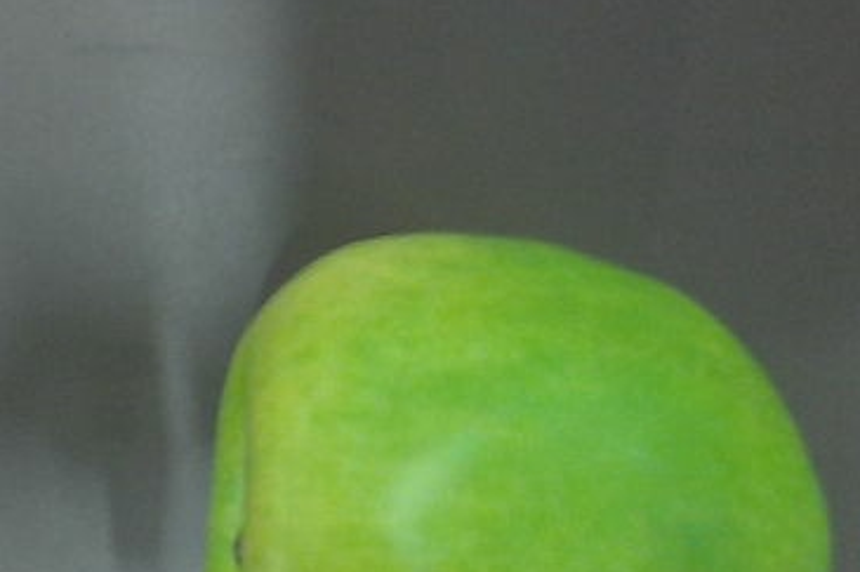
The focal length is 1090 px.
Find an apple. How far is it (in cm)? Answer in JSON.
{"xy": [514, 556], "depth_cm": 13.4}
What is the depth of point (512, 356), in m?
0.140
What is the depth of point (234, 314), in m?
0.176
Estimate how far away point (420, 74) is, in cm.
16.7
